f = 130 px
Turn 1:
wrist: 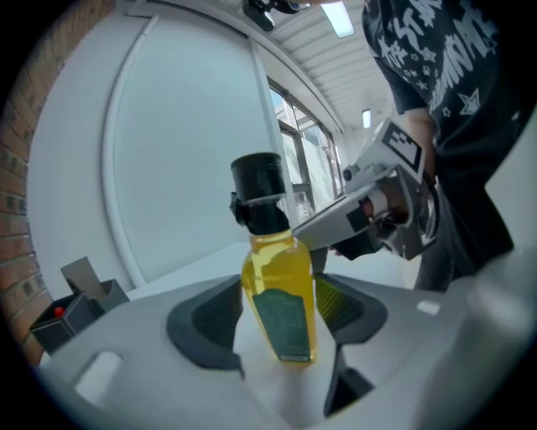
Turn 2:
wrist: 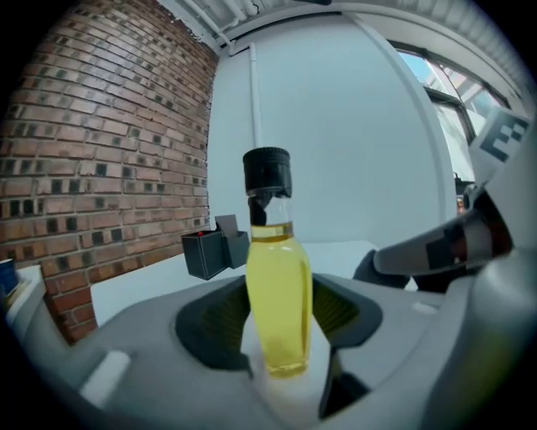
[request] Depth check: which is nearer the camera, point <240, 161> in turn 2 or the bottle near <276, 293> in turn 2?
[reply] the bottle near <276, 293> in turn 2
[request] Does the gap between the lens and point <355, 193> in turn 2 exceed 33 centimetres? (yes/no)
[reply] yes
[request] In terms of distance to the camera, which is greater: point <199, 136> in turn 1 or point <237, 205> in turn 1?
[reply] point <199, 136> in turn 1
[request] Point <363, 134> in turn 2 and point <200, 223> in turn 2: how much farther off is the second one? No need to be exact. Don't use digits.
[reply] twenty-six centimetres
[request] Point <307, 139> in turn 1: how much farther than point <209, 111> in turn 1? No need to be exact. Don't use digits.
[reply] one hundred thirty-five centimetres
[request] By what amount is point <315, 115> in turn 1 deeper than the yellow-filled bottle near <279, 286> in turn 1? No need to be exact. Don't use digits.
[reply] two hundred three centimetres
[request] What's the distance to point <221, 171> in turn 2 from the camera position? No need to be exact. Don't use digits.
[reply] sixty-eight centimetres
